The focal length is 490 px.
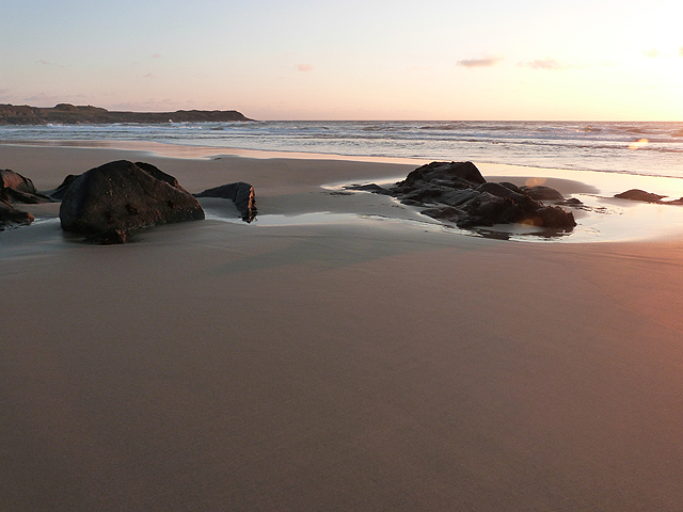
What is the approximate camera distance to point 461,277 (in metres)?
3.19

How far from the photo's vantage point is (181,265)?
3398 mm

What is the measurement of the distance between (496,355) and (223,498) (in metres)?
1.29

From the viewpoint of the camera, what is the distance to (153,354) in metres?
2.04

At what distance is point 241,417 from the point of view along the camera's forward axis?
163cm

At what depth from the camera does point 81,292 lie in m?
2.79

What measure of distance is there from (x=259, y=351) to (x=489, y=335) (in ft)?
3.52

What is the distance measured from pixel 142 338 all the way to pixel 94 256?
1.74 meters

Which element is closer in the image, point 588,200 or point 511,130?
point 588,200

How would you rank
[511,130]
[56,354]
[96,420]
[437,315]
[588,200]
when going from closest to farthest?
1. [96,420]
2. [56,354]
3. [437,315]
4. [588,200]
5. [511,130]

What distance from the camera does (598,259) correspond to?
3721mm

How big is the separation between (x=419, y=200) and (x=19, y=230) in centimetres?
515

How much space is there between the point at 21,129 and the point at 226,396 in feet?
172

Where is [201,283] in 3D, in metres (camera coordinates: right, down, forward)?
(-0.87, 0.17, 3.00)

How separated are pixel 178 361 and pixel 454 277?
187 cm

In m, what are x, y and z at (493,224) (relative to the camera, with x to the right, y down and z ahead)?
(1.81, -0.38, 5.79)

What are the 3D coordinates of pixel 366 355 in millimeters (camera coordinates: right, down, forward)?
(107, 427, 2080)

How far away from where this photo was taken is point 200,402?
1709 millimetres

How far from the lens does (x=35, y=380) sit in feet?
6.01

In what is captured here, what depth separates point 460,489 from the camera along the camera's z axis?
4.46 feet

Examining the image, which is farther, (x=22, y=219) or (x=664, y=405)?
(x=22, y=219)

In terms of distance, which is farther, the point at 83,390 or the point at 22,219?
the point at 22,219

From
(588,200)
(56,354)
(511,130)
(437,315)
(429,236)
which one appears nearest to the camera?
(56,354)
